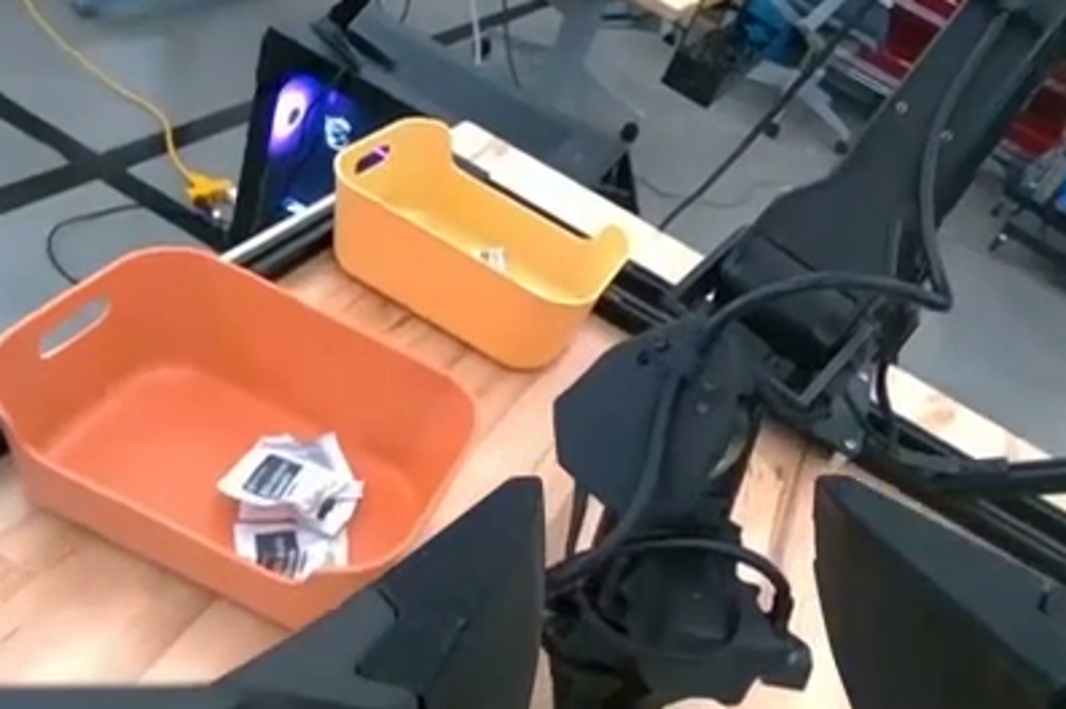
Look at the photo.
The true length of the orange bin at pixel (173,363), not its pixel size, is 21.5 cm.
